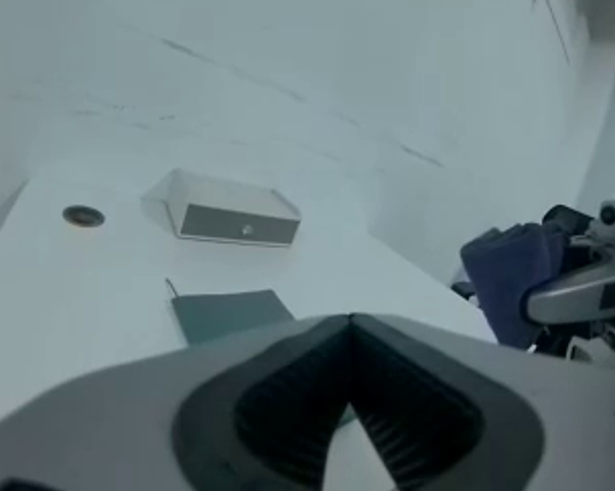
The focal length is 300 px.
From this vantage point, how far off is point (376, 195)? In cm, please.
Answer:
It's about 100.0 cm away.
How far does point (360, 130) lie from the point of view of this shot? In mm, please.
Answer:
Its depth is about 833 mm.
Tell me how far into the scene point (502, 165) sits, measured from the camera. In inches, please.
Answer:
About 56.4 in.
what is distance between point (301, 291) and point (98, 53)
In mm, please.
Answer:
I get 566 mm.
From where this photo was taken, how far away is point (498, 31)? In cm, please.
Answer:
Point (498, 31) sits about 94.8 cm away.
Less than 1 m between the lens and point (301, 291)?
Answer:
Yep.
